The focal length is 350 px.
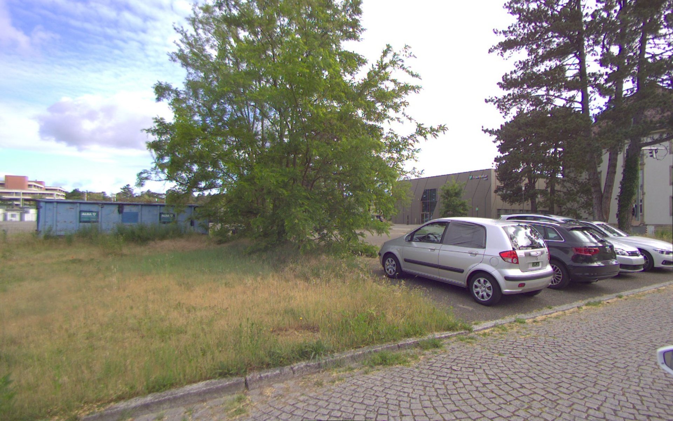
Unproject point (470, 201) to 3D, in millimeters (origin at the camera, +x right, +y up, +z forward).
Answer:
(24725, 2020, 64657)

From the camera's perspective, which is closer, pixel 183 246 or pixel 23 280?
pixel 23 280

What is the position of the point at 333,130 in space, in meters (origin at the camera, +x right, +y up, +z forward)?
(-0.15, 2.06, 8.97)

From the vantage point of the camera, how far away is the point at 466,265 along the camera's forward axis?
6.43 metres

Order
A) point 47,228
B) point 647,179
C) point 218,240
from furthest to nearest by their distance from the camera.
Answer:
point 647,179 → point 47,228 → point 218,240

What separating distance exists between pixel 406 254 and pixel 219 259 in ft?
15.2

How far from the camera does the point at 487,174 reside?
61666 mm

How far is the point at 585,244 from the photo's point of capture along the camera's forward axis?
7.32 m

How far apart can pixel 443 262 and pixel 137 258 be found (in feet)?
25.3

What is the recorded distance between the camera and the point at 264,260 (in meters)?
8.79

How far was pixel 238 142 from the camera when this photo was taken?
32.5 feet

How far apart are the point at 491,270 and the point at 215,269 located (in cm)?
586

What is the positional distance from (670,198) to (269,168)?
54.6m

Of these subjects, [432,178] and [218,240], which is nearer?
[218,240]

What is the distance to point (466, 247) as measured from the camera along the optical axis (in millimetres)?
6443

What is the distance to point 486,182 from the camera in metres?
61.7

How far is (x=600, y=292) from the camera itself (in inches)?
283

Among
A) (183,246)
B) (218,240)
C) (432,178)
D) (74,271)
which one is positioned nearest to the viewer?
(74,271)

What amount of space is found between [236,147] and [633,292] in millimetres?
10166

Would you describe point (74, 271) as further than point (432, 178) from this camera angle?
No

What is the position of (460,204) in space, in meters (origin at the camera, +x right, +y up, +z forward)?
(17.73, 1.19, 50.64)

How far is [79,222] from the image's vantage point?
14.4 meters

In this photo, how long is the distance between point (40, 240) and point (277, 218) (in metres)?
9.22
